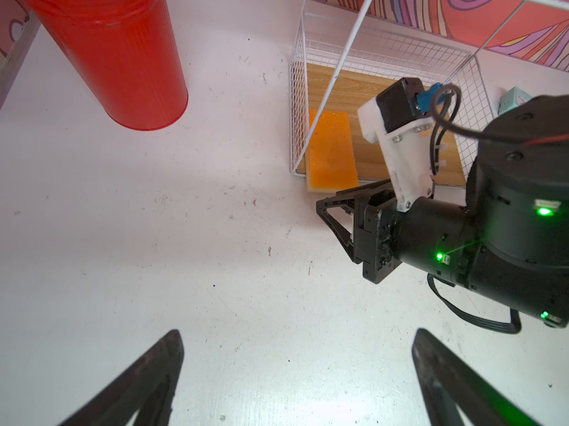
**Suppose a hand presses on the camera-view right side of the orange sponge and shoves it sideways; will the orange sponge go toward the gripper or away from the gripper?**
Toward the gripper.

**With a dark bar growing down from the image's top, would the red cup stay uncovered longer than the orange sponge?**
No.

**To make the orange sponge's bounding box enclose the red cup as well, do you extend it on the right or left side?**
Left.

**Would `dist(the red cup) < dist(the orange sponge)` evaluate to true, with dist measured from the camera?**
Yes.

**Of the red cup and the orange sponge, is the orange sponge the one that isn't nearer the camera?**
Yes.

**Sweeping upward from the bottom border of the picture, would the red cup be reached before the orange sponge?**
No.

